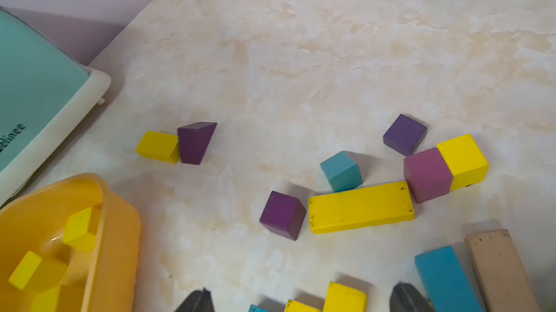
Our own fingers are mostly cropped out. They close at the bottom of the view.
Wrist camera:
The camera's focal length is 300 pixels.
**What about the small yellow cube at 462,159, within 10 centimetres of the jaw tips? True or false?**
False

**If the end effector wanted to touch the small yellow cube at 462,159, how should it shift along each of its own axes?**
13.1 centimetres right, 3.7 centimetres down and 15.0 centimetres forward

